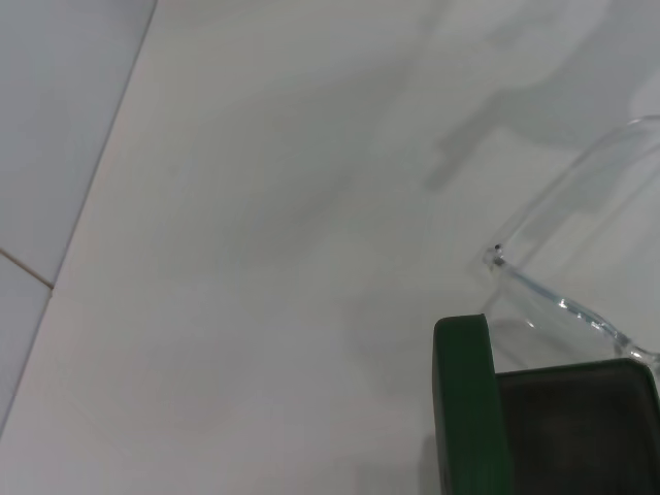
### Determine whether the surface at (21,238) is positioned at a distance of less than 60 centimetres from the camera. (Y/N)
Y

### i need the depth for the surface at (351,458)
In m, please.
0.309

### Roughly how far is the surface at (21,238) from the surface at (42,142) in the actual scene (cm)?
7.7

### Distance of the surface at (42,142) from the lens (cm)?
46.1

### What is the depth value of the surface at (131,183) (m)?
0.503

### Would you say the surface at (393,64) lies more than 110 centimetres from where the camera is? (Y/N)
N

